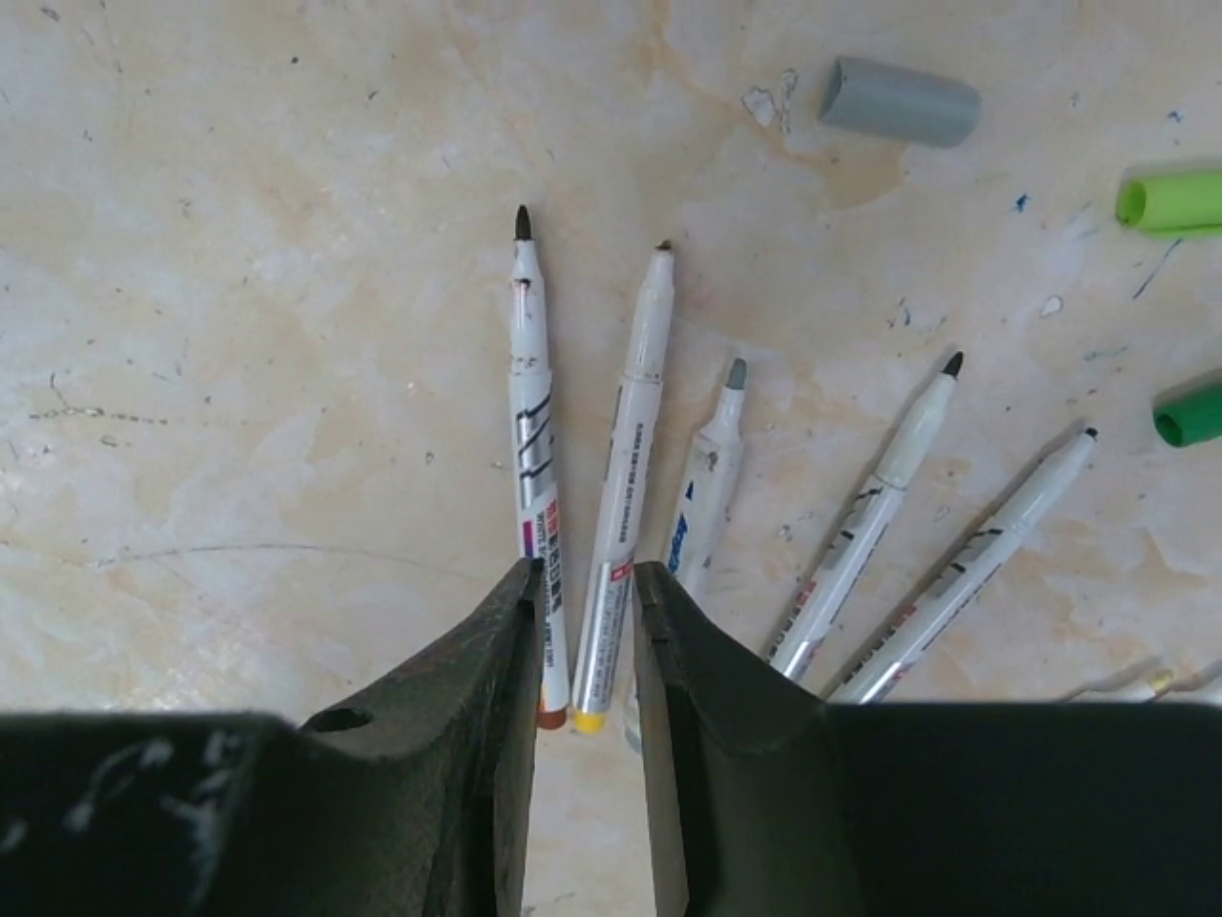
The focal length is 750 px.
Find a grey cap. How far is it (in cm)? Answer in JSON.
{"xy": [902, 104], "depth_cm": 15.0}
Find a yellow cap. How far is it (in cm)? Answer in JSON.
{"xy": [587, 725], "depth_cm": 20.3}
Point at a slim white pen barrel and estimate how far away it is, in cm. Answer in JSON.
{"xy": [808, 625], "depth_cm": 19.4}
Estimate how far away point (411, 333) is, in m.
0.17
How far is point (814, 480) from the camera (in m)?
0.19
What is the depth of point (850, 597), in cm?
20.3
